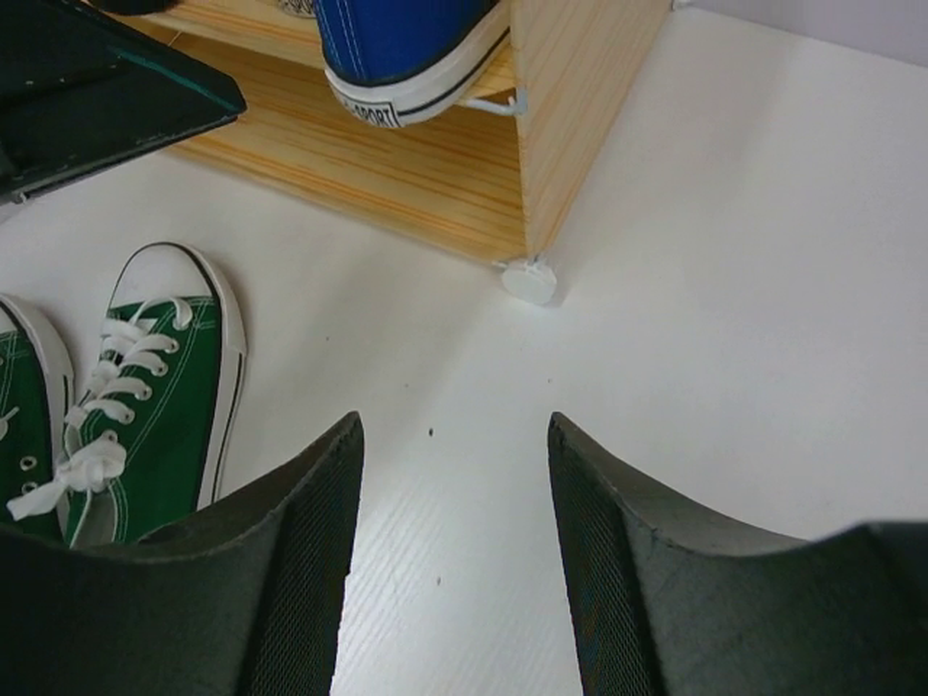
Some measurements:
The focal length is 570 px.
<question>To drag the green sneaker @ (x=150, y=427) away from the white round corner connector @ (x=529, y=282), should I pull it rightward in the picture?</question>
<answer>No.</answer>
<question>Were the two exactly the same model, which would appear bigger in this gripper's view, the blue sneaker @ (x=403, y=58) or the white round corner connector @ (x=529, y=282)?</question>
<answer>The blue sneaker.</answer>
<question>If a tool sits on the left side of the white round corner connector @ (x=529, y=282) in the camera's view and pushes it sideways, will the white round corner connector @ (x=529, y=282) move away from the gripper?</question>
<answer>Yes.</answer>
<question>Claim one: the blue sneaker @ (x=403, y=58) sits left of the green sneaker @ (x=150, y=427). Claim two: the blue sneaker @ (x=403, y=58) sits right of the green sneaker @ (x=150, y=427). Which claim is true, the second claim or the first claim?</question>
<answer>The second claim.</answer>
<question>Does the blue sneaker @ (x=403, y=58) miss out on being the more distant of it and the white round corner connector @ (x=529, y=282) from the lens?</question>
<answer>Yes.</answer>
